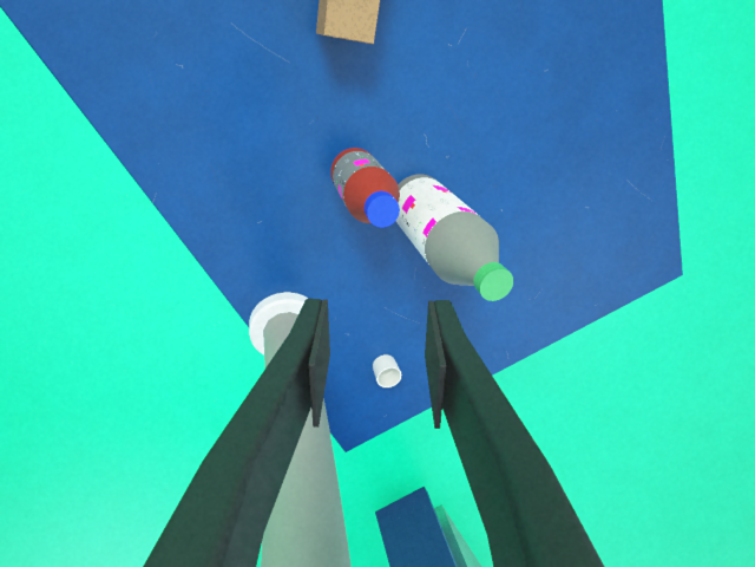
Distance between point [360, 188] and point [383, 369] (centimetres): 29.3
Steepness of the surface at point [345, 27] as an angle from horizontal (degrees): 0
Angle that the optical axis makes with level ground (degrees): 58
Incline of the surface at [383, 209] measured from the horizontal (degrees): 0
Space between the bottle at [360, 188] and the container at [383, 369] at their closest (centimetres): 24.0
